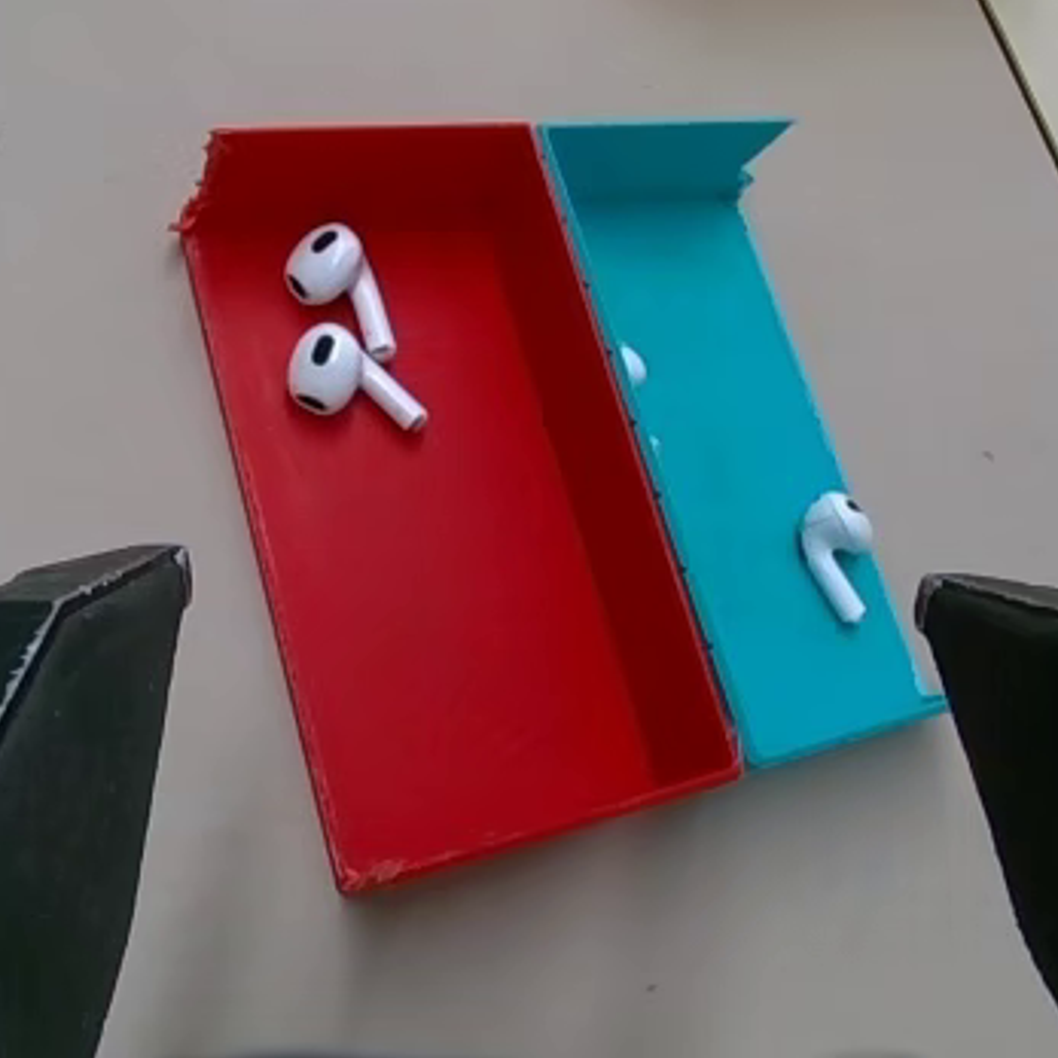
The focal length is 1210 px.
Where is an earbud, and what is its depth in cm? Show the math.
Position in the image: (327, 263)
Edges: (301, 241), (391, 332)
Apparent span = √((391 - 301)² + (332 - 241)²) = 128 px
Actual span ≈ 2.7 cm
Distance from the camera = focal length × actual span / apparent span = 1210 × 2.7 / 128 = 25.5 cm
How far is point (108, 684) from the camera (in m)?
0.082
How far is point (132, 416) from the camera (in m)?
0.244
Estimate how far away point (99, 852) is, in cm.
8.0
